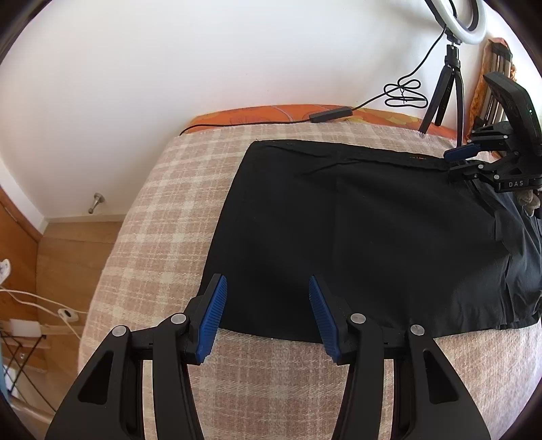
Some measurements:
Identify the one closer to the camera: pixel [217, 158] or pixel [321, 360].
pixel [321, 360]
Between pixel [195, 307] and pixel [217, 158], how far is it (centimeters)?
20.7 cm
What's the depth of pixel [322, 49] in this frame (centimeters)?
25.7 cm
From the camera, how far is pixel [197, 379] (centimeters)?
10.7 cm
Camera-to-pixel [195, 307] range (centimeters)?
8.6 cm
